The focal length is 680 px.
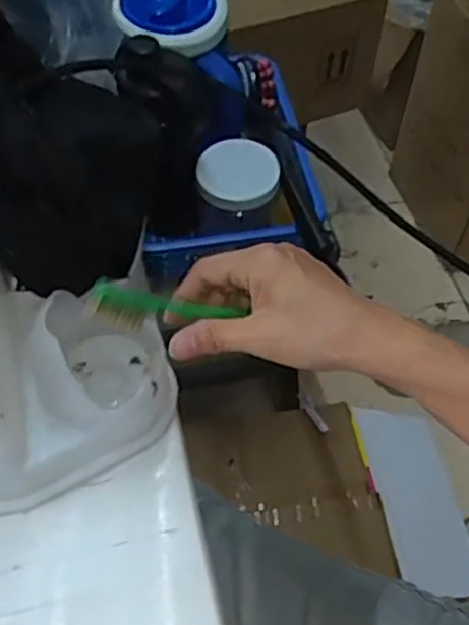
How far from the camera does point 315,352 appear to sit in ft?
1.247

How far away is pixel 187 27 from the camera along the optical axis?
759 mm

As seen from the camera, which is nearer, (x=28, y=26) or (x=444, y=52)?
(x=28, y=26)

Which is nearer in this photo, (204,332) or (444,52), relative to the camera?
(204,332)

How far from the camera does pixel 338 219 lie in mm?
1769

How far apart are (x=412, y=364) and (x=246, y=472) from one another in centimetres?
68.7

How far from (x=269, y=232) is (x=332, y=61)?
658 millimetres

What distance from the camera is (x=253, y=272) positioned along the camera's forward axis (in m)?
0.386

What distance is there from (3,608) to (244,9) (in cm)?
105.0

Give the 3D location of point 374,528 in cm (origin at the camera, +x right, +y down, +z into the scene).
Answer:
(20.6, 31.9, 97.9)

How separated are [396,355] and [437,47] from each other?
1213mm

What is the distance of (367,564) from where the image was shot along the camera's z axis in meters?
0.960

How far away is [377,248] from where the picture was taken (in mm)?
1724

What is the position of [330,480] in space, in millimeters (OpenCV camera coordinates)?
(149, 261, 1038)

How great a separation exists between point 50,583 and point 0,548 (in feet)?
0.135

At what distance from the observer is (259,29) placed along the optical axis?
1199 millimetres

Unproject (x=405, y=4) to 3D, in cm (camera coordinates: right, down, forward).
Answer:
(39.1, -70.4, 160.0)

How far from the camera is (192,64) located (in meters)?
0.754

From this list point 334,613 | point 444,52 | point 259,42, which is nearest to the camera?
point 334,613

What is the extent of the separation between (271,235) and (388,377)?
39.8cm

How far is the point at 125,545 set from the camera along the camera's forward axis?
0.425 m

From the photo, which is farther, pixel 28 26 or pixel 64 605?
pixel 28 26

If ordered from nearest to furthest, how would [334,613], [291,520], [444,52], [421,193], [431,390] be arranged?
1. [431,390]
2. [334,613]
3. [291,520]
4. [444,52]
5. [421,193]
